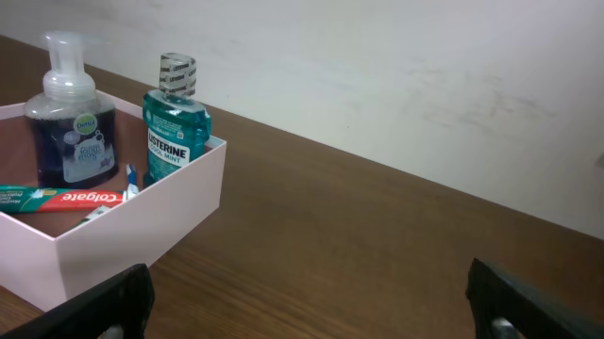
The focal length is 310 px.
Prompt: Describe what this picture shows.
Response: A pale open box on a dark wooden surface holds a foaming soap pump bottle, a bottle of Listerine mouthwash, a Colgate toothpaste and a few other items, with a white wall behind and dark gripper fingers at the bottom edge.

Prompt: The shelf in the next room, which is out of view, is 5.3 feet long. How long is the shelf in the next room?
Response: 5.3 feet

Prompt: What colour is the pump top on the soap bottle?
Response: White

Prompt: What distance separates the container at pixel (142, 226) from the camera in millimeters? Number only.
Response: 253

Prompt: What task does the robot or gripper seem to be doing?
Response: It seems to be packing or unpacking toiletries in a box.

